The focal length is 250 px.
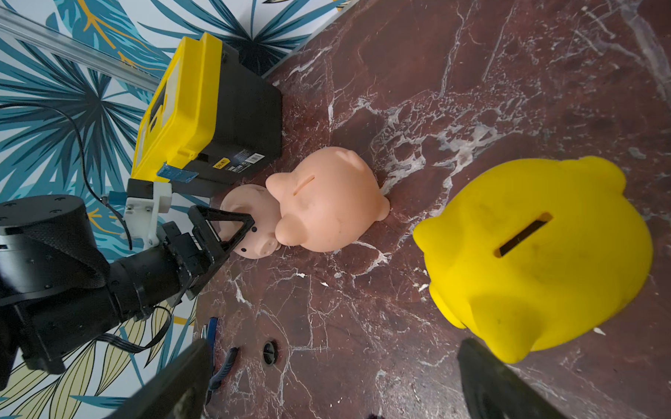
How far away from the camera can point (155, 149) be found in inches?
16.45

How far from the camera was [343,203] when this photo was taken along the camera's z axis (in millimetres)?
246

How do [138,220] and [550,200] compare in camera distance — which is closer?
[550,200]

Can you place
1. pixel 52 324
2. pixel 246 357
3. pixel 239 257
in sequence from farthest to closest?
1. pixel 239 257
2. pixel 246 357
3. pixel 52 324

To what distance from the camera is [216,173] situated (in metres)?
0.52

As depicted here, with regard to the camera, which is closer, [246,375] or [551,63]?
[551,63]

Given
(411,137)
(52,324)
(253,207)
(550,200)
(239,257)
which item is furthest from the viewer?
(239,257)

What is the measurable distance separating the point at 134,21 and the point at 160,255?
50.5 centimetres

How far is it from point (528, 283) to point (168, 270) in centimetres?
31.4

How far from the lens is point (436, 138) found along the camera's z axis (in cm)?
27.3

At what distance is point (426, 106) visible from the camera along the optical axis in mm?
286

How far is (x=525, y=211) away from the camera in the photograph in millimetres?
131

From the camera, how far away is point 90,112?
57.7cm

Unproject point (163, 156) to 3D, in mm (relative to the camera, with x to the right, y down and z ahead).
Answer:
(-301, -86, 434)

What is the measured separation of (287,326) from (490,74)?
15.80 inches

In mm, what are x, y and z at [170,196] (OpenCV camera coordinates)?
(-213, -15, 319)

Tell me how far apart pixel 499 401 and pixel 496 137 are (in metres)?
0.22

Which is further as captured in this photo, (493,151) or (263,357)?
(263,357)

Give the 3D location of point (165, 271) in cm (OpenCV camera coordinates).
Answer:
(-18.3, 6.2, 26.6)

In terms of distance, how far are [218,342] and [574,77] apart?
67.1cm

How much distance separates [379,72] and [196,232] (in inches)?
11.72

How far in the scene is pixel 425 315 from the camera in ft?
0.83

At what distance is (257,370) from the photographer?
43.1cm
